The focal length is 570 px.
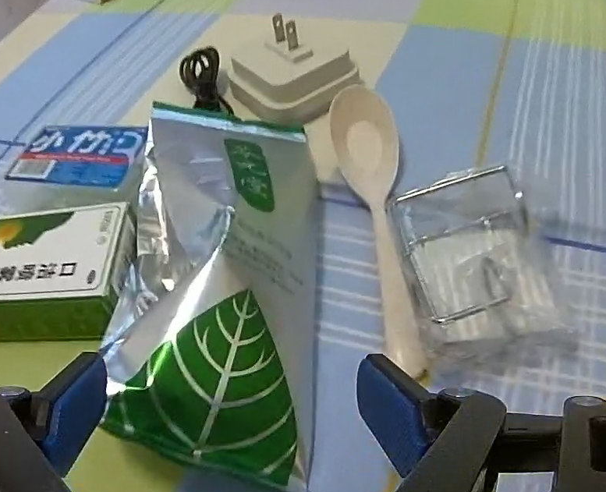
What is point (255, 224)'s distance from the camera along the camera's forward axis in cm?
22.1

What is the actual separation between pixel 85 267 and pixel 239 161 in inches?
3.15

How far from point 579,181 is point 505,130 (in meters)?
0.05

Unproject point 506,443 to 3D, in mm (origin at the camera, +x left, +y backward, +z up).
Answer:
(-33, -86, -31)

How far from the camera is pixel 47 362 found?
23.5cm

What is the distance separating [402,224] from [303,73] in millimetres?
104

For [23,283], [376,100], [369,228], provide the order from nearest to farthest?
[23,283]
[369,228]
[376,100]

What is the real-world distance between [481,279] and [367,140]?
0.309ft

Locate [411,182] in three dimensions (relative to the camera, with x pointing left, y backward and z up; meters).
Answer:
(-0.053, -0.283, 0.031)

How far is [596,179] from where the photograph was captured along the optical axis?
0.27 metres

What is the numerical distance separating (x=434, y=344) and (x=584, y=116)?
0.17m

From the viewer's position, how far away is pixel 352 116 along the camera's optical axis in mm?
297

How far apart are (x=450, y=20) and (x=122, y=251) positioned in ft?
0.92

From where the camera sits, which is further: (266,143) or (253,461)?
(266,143)

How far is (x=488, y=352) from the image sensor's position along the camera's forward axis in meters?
0.22

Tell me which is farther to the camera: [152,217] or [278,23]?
[278,23]

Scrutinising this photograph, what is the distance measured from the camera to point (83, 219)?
0.821ft

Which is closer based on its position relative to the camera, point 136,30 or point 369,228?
point 369,228

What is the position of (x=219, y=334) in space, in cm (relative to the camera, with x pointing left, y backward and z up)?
(2.7, -19.0, -2.9)

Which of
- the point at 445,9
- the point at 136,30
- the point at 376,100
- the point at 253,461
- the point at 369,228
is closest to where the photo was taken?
the point at 253,461

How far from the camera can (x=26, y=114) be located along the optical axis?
373 mm

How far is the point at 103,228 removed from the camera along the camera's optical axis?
24.6cm

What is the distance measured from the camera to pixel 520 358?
0.701ft
